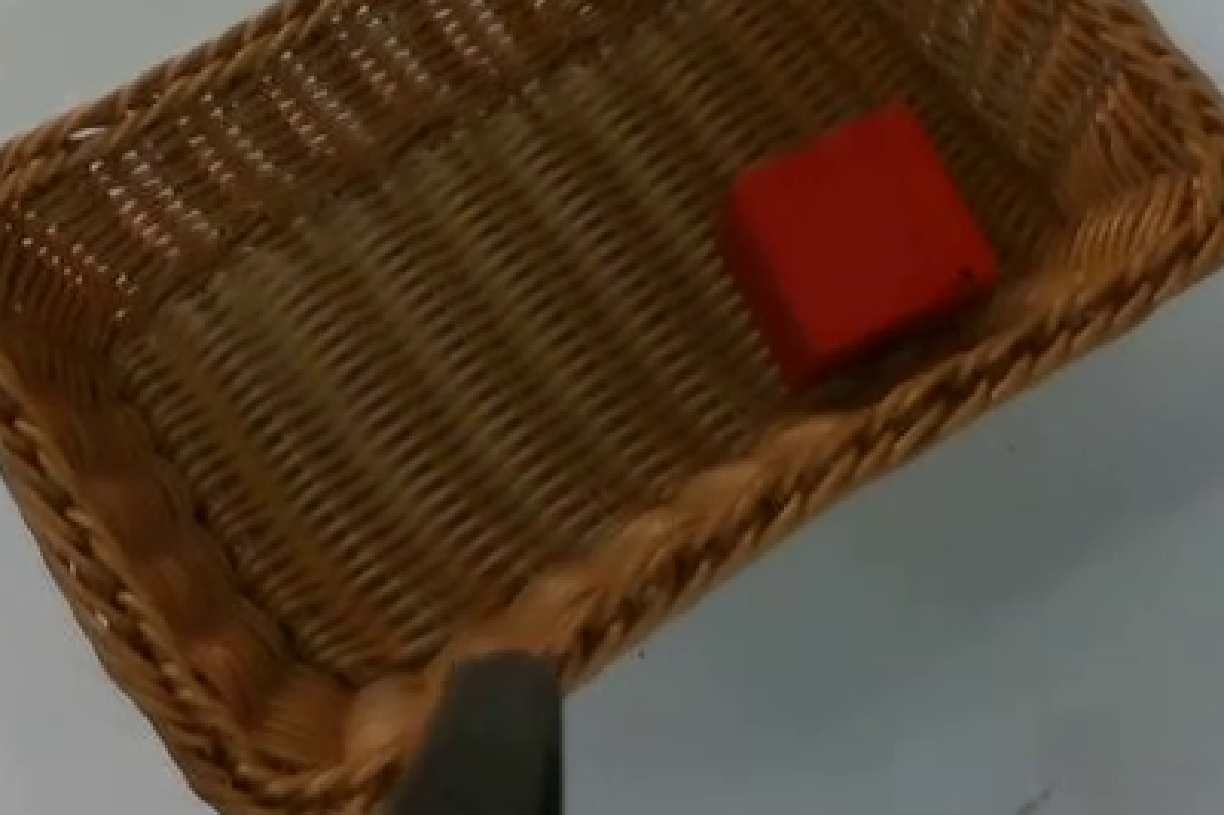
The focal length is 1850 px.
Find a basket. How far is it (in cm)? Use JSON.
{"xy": [358, 364], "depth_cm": 49.3}
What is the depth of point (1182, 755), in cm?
45.3
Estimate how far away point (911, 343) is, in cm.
45.6
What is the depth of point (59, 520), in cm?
42.6
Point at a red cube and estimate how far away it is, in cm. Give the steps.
Position in the image: (853, 242)
Endpoints: (745, 295), (954, 187)
Apparent size = √((954 - 745)² + (295 - 187)²) = 235 px
True size ≈ 5.8 cm
Depth = focal length × true size / apparent size = 1850 × 5.8 / 235 = 45.7 cm
